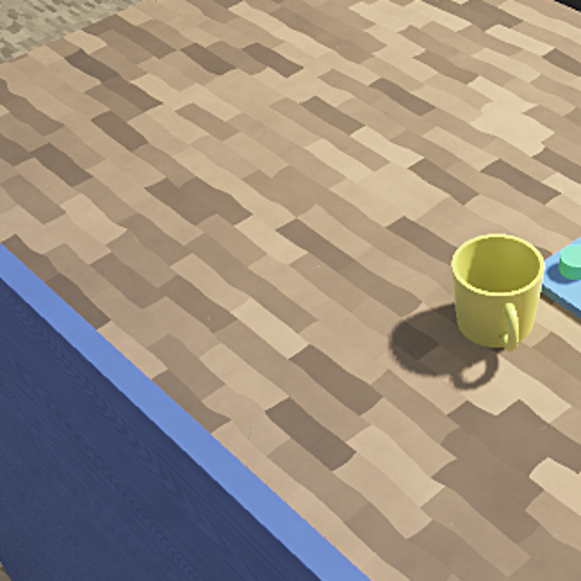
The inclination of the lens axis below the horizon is 43°.
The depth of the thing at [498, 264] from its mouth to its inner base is 7.1 cm.
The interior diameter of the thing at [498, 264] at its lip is 7.8 cm.
